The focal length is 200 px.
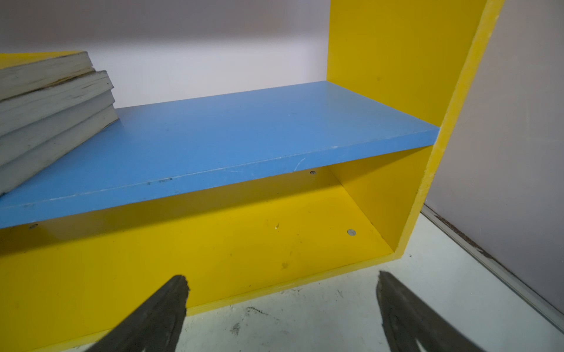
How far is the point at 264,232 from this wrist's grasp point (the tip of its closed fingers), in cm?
15.6

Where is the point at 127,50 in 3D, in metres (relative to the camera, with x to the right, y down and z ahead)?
(-0.235, -0.175, 0.308)

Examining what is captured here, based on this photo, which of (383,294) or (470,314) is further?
(470,314)

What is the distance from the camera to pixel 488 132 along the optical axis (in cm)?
23.7

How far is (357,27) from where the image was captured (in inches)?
8.29

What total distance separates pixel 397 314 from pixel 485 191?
0.904ft

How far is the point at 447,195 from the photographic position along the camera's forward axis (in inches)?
11.79

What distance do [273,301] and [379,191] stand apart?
154 millimetres

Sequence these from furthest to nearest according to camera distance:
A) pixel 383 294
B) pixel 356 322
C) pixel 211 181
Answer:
pixel 356 322
pixel 211 181
pixel 383 294

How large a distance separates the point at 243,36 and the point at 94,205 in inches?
12.82

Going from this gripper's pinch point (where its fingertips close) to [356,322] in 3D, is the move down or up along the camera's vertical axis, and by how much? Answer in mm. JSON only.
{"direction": "down", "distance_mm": 75}

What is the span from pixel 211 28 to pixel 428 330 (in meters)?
0.403

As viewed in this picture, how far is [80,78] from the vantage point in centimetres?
17.2

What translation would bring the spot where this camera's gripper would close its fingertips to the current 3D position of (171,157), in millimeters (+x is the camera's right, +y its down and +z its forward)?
(-75, -59, 46)

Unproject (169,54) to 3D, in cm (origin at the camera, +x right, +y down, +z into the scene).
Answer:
(-18.0, -17.8, 32.4)

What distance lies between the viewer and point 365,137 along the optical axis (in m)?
0.140

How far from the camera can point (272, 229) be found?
0.819ft

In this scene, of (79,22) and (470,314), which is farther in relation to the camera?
(79,22)

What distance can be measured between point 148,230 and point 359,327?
265mm

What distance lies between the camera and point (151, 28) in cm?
30.4

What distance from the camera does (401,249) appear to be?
0.688 feet

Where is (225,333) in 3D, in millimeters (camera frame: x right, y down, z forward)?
(-46, 134, 173)

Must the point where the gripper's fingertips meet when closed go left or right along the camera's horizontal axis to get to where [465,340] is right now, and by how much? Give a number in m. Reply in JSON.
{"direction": "right", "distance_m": 0.055}

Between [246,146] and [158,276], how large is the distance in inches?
6.79

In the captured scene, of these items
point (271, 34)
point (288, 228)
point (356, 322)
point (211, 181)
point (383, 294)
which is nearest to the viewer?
point (383, 294)

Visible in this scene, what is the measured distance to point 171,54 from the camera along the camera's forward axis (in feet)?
1.067

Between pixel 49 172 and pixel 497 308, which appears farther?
pixel 497 308
